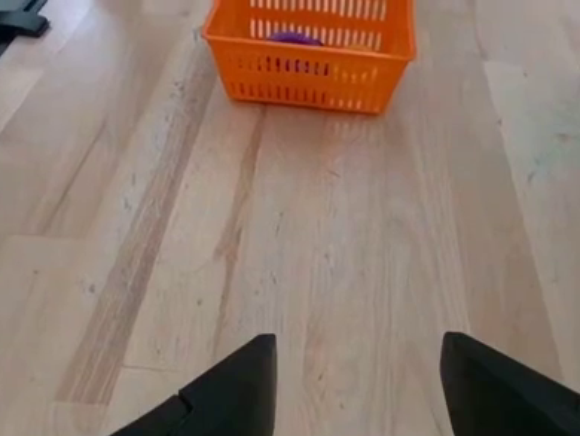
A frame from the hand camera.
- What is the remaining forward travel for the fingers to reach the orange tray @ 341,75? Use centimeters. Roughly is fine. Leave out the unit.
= 28
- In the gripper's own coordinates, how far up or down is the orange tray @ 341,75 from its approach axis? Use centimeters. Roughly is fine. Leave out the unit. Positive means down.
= -7
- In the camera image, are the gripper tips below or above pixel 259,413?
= above
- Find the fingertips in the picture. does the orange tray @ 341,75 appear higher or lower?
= higher
